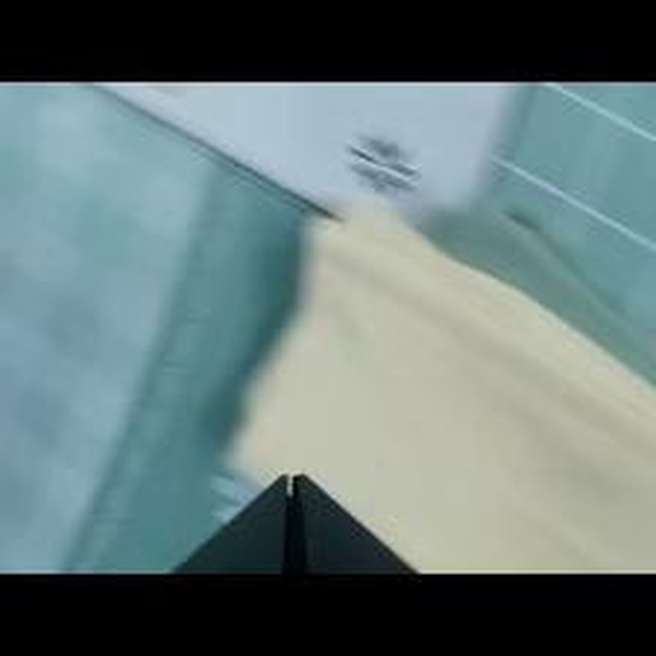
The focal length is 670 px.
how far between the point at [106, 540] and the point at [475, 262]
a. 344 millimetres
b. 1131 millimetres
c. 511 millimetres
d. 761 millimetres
a. 344 millimetres
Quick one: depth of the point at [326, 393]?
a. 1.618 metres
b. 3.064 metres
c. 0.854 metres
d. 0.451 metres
d. 0.451 metres
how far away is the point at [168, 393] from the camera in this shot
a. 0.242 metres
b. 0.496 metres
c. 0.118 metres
b. 0.496 metres
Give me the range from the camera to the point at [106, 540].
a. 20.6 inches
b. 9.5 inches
a. 20.6 inches
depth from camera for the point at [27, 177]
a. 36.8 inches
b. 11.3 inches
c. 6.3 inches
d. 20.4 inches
d. 20.4 inches
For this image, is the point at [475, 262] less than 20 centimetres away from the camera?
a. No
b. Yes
a. No
